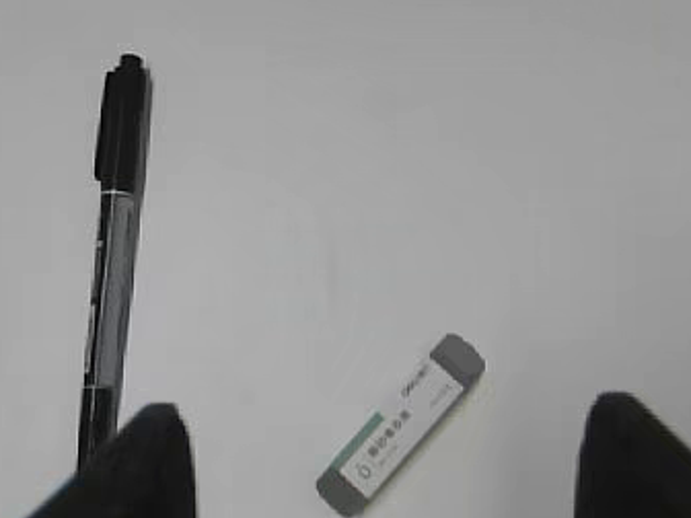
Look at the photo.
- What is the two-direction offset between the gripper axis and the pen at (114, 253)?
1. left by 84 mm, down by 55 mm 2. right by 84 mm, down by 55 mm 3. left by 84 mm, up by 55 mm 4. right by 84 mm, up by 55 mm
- 1
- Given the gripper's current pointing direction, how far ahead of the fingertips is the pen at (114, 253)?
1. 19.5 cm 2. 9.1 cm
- 1
